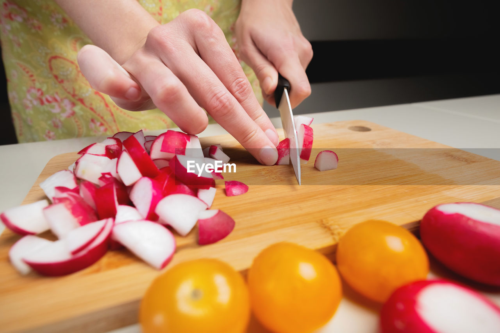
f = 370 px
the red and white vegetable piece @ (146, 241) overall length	29 mm
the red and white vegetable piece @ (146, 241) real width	17 mm
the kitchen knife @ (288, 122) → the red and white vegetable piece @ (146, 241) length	138 mm
